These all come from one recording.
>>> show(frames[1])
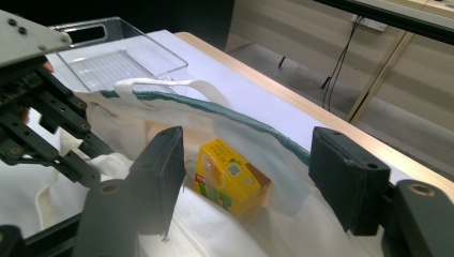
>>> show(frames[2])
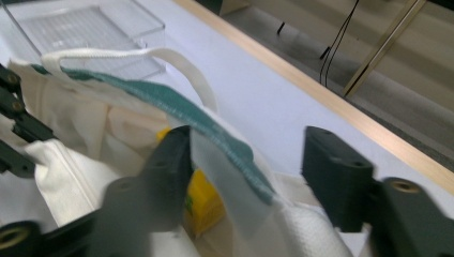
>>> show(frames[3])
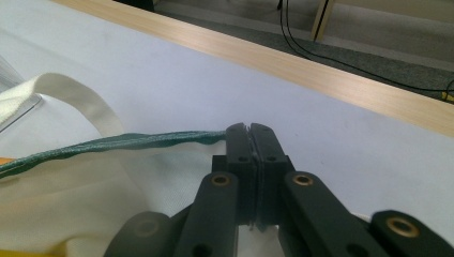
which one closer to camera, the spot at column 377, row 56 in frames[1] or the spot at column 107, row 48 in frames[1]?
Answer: The spot at column 107, row 48 in frames[1].
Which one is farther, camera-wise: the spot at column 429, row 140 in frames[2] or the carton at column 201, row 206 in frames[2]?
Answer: The spot at column 429, row 140 in frames[2].
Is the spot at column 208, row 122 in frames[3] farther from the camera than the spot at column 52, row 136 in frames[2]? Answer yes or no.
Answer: Yes.
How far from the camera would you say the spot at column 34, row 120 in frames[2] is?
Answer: 0.17 m.
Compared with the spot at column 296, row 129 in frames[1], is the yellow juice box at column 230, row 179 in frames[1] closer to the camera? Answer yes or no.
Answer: Yes.
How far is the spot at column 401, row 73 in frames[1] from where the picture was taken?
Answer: 1.29 m.
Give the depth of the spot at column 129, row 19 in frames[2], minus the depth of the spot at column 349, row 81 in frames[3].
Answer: 0.10 m.
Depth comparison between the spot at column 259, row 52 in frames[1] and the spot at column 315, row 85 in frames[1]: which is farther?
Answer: The spot at column 259, row 52 in frames[1].
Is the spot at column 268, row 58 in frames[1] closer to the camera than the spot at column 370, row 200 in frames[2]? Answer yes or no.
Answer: No.
